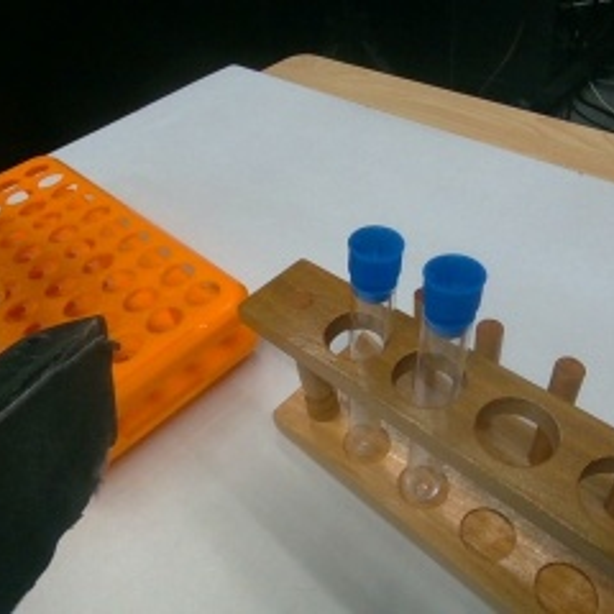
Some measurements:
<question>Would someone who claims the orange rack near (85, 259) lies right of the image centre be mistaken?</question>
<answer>yes</answer>
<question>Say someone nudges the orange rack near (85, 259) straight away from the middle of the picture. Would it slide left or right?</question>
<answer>left</answer>
